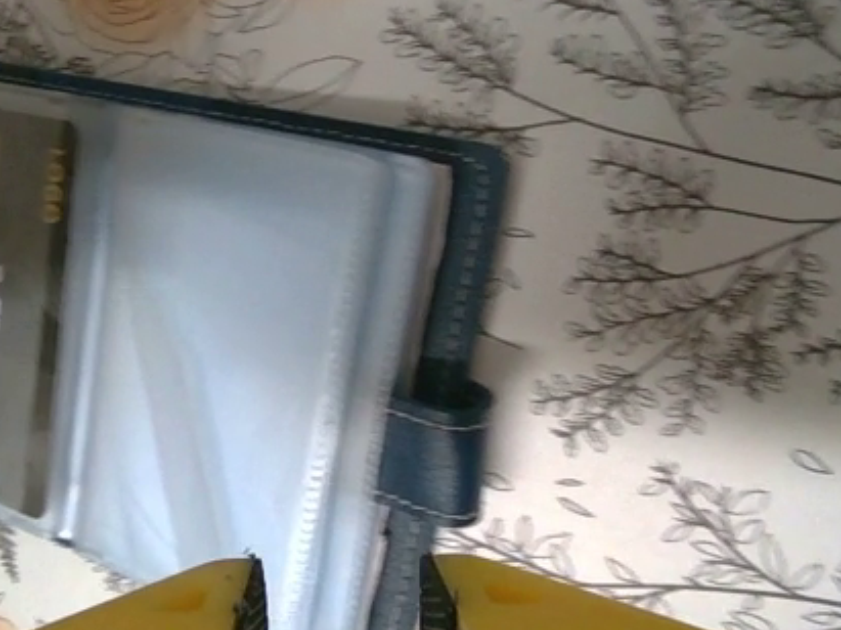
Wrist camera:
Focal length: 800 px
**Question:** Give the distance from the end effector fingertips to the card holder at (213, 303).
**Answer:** 3 in

